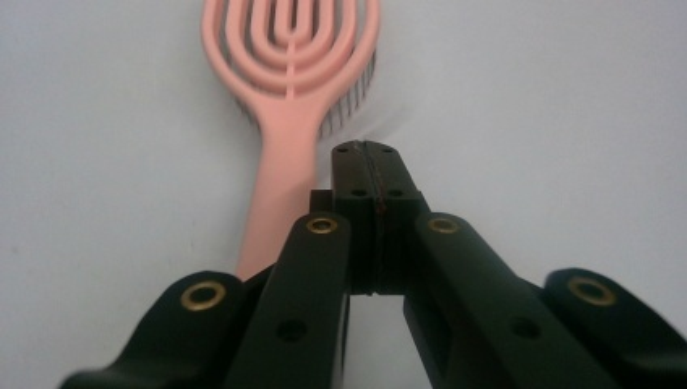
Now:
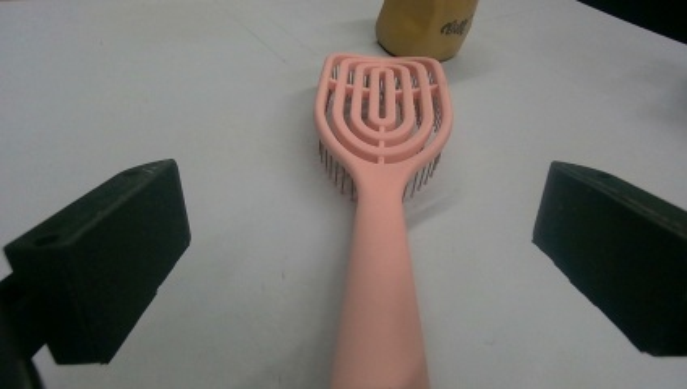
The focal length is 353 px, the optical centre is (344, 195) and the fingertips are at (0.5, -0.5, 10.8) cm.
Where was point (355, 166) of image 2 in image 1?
[257, 105]
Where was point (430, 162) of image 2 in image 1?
[355, 83]
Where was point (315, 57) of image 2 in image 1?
out of view
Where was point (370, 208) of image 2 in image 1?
[273, 160]
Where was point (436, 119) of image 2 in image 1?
[359, 23]
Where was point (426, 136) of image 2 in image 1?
[346, 51]
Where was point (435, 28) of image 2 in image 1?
out of view
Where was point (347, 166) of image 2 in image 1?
[249, 106]
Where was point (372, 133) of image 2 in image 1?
[277, 57]
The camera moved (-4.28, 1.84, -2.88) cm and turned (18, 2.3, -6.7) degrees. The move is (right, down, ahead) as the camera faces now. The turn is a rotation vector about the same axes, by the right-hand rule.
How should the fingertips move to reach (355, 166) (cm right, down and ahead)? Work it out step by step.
Match in image 1: (257, 105)
Lens distortion: small
With the camera's turn undone = (257, 105) rotated by (-18, -2.3, 6.7) degrees = (249, 207)
Shift in x = 249 - 355 = -106 px
Pixels from centre = 249 - 344 = -95 px
Depth = (focal length · move right - pixels from centre · move ahead) / shift = (353 · (-4.28) - (-95) · (-2.88)) / (-106) = (-1510.84 - 273.6) / (-106) = -1784.44 / (-106) = 16.8 cm
Right of the camera = (x - centre x) · depth / focal length = (355 - 344) · 16.8 / 353 = 0.5 cm
Down from the camera = (y - centre y) · depth / focal length = (166 - 195) · 16.8 / 353 = -1.4 cm
Offset = (right, down, depth) - fingertips = (0.5, -1.4, 16.8) - (0.5, -0.5, 10.8) = (0.0, -0.9, 6.0) cm
Would the fingertips close on that exact spot? no
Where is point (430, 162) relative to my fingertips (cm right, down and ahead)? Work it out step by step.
Match in image 1: (355, 83)
Lens distortion: small
With the camera's turn undone = (355, 83) rotated by (-18, -2.3, 6.7) degrees = (347, 198)
Shift in x = 347 - 430 = -83 px
Pixels from centre = 347 - 344 = 3 px
Depth = (focal length · move right - pixels from centre · move ahead) / shift = (353 · (-4.28) - 3 · (-2.88)) / (-83) = (-1510.84 - (-8.64)) / (-83) = -1502.2 / (-83) = 18.1 cm
Right of the camera = (x - centre x) · depth / focal length = (430 - 344) · 18.1 / 353 = 4.4 cm
Down from the camera = (y - centre y) · depth / focal length = (162 - 195) · 18.1 / 353 = -1.7 cm
Offset = (right, down, depth) - fingertips = (4.4, -1.7, 18.1) - (0.5, -0.5, 10.8) = (3.9, -1.2, 7.3) cm
Would the fingertips close on that exact spot? no
